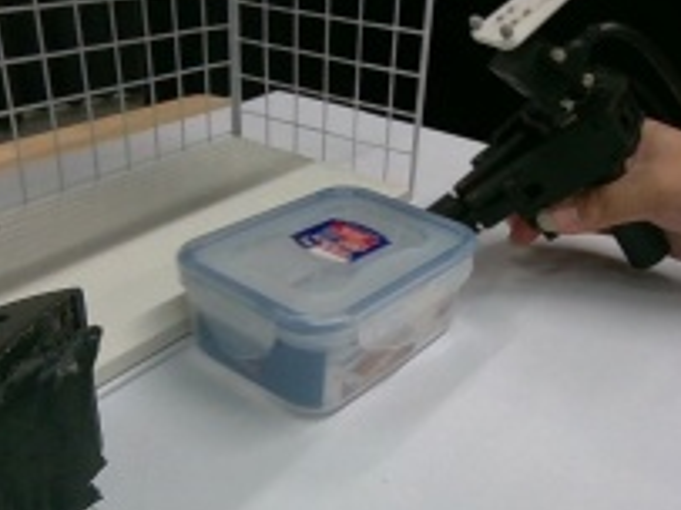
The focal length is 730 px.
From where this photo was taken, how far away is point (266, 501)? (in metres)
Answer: 0.257 metres
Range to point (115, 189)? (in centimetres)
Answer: 46.1 centimetres
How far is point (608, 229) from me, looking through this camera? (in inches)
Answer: 16.1 inches
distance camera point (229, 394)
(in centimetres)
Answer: 31.1 centimetres
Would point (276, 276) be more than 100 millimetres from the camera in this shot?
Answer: Yes
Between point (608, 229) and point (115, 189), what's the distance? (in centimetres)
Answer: 29.7 centimetres
